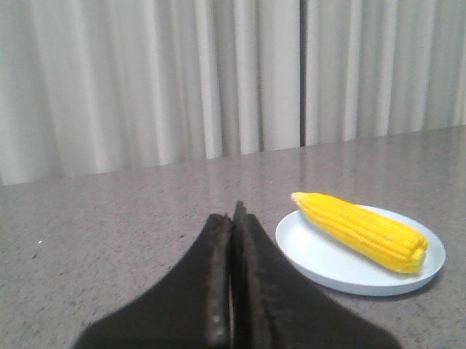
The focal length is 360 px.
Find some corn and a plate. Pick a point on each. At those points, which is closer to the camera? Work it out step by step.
Corn: at (392, 243), depth ~ 36.8 cm
Plate: at (324, 259), depth ~ 40.6 cm
Compare the depths: 36.8 < 40.6
Closer: corn
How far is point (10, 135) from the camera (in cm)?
68.9
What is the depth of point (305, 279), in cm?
8.1
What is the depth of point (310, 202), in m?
0.462
